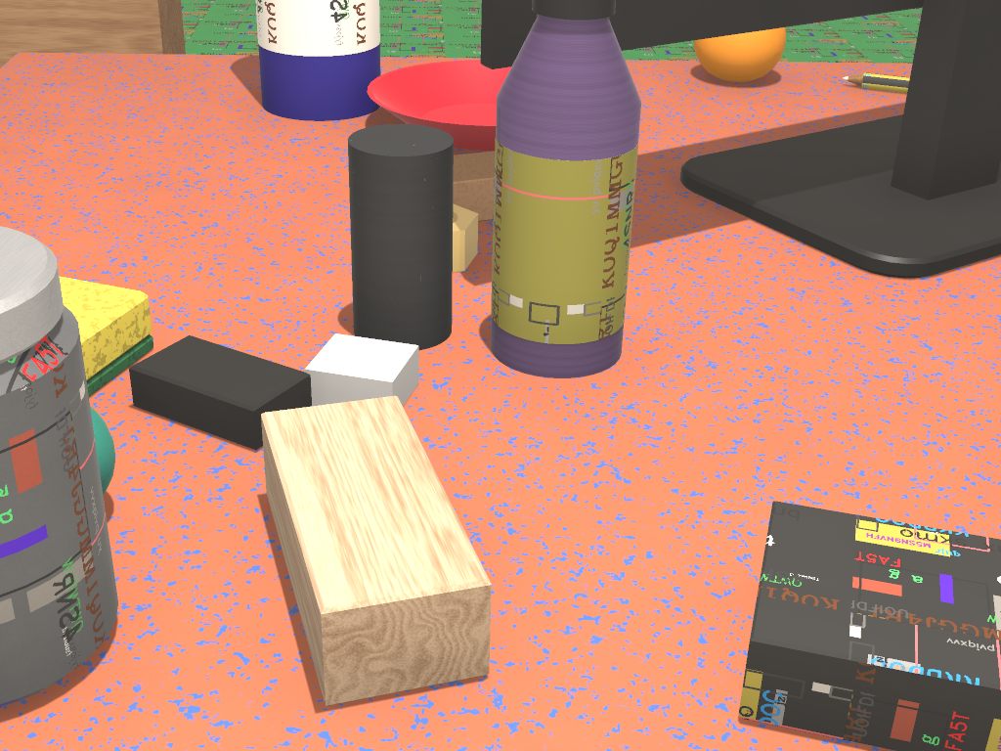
The nearer to the camera, of the point at (373, 141) and the point at (406, 434), is the point at (406, 434).
The point at (413, 77) has a depth from the camera of 31.9 in.
The block at (217, 388) has a depth from the camera of 17.6 in.
The straight-line distance between the point at (413, 77) and the cylinder at (402, 233) is 13.7 in.
